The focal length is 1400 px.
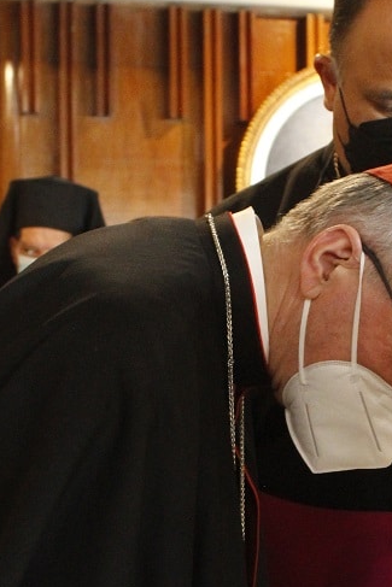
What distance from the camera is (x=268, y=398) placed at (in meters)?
2.13

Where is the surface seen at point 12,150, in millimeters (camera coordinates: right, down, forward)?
(-946, -739, 7423)

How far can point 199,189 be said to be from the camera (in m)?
7.48

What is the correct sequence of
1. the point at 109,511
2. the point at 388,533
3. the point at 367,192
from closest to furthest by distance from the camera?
the point at 109,511
the point at 367,192
the point at 388,533

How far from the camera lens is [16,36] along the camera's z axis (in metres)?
7.49

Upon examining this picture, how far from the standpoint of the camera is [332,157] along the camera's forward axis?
2405 millimetres

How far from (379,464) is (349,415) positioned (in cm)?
11

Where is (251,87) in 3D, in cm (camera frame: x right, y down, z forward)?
(30, -109, 752)

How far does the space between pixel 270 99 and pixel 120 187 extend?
36.0 inches

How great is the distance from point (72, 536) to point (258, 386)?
35 cm

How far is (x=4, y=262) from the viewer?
17.7 ft

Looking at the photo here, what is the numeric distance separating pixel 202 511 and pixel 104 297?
25cm

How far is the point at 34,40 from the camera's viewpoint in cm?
744

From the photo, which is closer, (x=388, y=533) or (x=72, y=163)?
(x=388, y=533)

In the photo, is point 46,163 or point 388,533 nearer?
point 388,533

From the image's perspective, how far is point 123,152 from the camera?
7.48 m

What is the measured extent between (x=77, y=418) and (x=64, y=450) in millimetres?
35

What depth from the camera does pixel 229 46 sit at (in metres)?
7.58

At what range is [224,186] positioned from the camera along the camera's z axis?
751cm

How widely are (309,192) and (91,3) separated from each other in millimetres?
5325

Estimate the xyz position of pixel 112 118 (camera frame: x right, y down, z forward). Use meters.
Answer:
(-0.43, -0.92, 7.50)

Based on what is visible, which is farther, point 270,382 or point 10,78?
point 10,78

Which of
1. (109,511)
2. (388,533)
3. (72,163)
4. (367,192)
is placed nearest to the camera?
(109,511)
